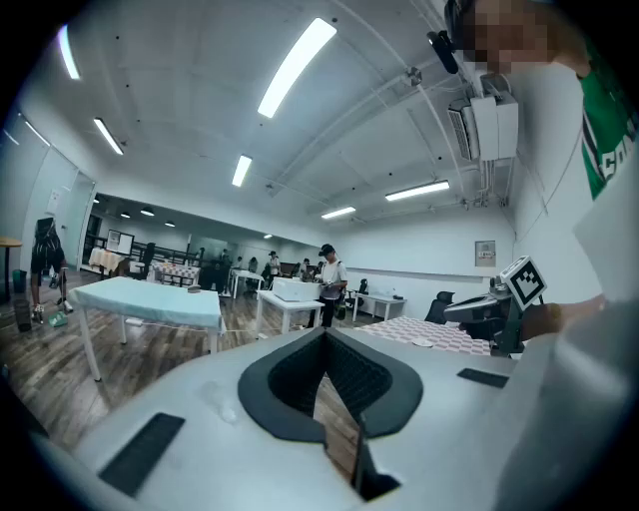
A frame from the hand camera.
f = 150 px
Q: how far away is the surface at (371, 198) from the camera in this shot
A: 3.70 m.
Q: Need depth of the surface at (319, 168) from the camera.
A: Looks like 3.15 m.
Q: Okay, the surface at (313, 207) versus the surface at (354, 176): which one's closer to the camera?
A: Closer: the surface at (354, 176)
